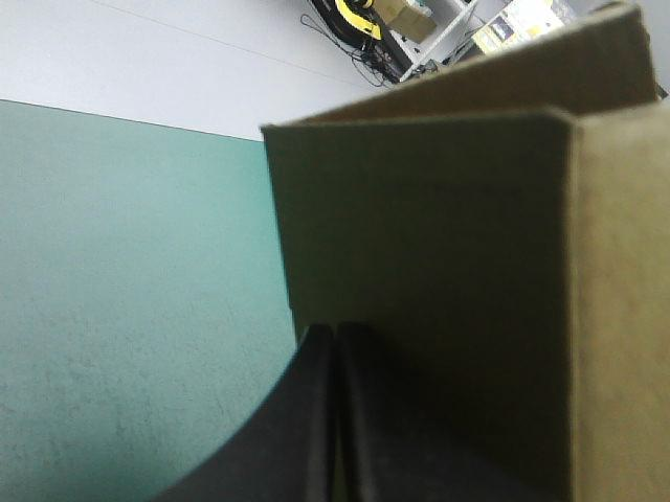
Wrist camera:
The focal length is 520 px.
What's nearer the camera in this picture, the spot at (68, 244) or the spot at (238, 208)?
Answer:
It looks like the spot at (68, 244) is nearer.
Relative to the camera, is the spot at (160, 162) farther off than the spot at (265, 471)? True or false?
Answer:
true
Compute the norm of the vector from the spot at (194, 409) to the spot at (205, 370). Measure in cm.
Answer:
It's about 4.3 centimeters.
